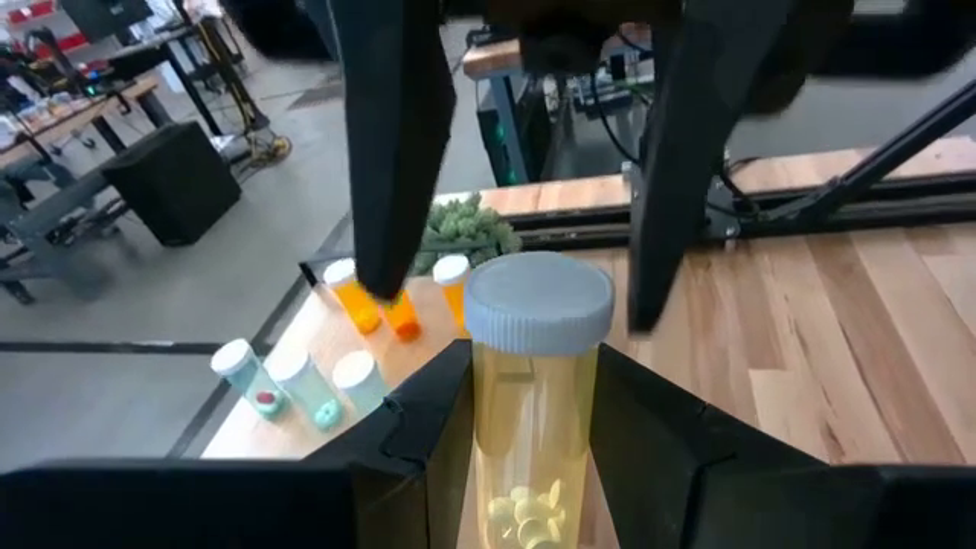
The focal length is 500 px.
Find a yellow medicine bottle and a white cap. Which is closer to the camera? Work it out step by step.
Yellow medicine bottle: at (340, 267), depth ≈ 39.2 cm
White cap: at (537, 292), depth ≈ 8.9 cm
Comparison: 8.9 < 39.2
Closer: white cap
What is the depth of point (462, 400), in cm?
8.0
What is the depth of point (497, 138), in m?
2.003
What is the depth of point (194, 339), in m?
2.211
